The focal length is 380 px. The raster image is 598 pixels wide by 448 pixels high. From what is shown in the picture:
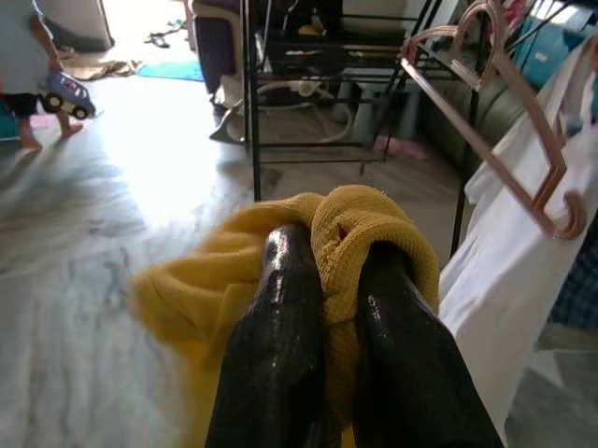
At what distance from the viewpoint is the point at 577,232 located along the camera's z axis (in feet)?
1.10

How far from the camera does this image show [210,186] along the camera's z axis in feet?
4.65

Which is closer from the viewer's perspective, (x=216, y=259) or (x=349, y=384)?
(x=349, y=384)

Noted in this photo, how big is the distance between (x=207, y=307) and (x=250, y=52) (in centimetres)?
89.1

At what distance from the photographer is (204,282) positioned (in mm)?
117

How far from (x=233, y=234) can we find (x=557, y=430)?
104.2 cm

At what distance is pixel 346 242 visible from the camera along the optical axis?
0.07m

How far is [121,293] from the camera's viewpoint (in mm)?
1021

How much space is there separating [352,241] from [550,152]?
1.339 ft

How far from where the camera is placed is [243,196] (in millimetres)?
1387

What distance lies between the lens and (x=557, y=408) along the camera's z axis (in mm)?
882

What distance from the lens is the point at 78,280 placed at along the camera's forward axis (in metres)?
1.04

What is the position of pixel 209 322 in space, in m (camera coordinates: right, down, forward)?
(-0.026, 0.028, 0.109)

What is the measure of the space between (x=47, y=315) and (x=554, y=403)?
124.2cm

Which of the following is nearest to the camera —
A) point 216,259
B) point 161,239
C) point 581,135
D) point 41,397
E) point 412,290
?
point 412,290

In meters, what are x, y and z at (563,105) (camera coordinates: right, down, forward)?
(0.290, -0.131, 0.416)

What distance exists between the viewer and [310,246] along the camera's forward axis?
7.7cm

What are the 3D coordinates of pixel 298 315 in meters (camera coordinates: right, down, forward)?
(0.000, 0.014, 0.058)

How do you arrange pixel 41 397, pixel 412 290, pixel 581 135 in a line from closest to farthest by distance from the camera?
pixel 412 290, pixel 581 135, pixel 41 397

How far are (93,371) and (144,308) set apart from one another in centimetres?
89.3

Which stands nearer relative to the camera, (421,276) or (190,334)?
(421,276)

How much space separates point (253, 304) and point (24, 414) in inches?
38.86

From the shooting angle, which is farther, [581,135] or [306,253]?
[581,135]
